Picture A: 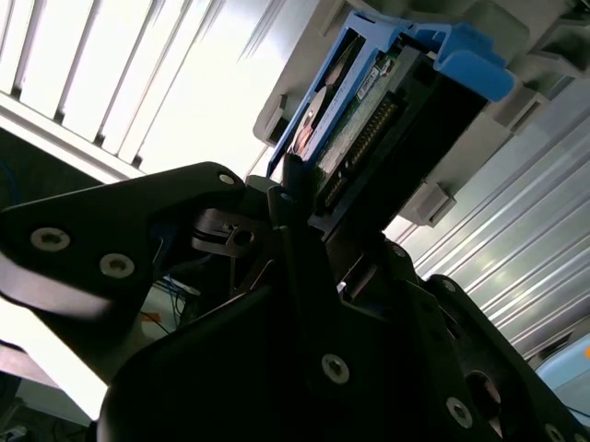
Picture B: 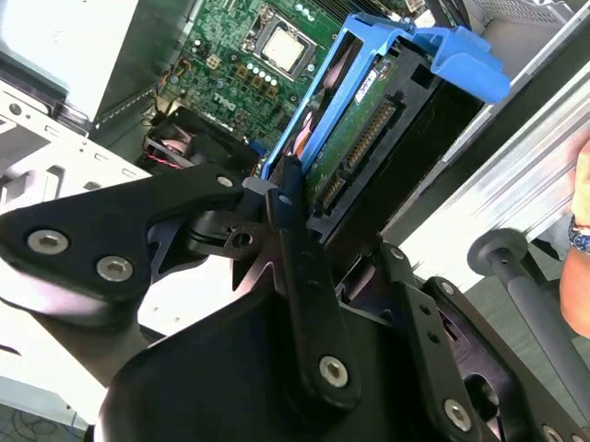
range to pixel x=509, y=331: 188.7 centimeters
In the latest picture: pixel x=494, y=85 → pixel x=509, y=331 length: 218.0 centimeters
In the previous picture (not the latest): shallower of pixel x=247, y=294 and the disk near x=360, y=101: Pixel x=247, y=294
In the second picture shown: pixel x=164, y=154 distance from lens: 28.5 centimeters
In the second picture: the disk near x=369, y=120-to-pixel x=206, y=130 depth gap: 24.2 centimeters
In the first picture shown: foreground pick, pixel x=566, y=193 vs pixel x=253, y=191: Pixel x=253, y=191
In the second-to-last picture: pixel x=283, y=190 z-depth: 12.5 centimeters
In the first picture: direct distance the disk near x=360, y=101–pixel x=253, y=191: 5.2 centimeters
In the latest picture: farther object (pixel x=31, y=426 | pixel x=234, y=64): Pixel x=31, y=426
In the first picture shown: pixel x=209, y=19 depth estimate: 29.7 centimeters
